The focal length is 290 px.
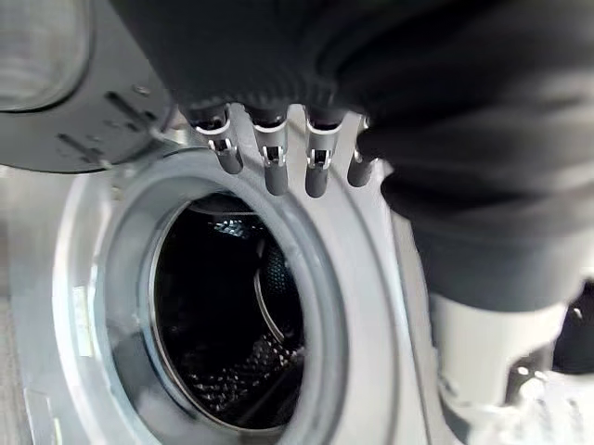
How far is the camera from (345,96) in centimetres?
6.8

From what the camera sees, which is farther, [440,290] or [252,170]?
[252,170]

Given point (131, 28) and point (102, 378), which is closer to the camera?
point (131, 28)

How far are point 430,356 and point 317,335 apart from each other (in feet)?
0.252

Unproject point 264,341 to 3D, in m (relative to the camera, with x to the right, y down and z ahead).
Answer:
(-0.101, 0.250, 0.709)

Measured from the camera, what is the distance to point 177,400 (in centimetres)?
34.7

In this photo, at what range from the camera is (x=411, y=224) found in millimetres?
69

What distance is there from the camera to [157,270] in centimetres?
39.6

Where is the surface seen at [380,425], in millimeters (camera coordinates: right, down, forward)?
(51, 125, 196)

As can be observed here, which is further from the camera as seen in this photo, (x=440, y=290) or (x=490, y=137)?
(x=440, y=290)

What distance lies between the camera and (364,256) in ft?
0.648

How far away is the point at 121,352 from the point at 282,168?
338mm

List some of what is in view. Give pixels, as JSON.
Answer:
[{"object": "dark drum", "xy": [232, 315]}]

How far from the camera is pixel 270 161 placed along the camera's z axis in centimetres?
15.8

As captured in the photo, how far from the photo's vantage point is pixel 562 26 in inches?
1.53

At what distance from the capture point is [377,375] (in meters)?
0.195

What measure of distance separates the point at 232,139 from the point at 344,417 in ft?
0.658

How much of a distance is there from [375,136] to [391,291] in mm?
141
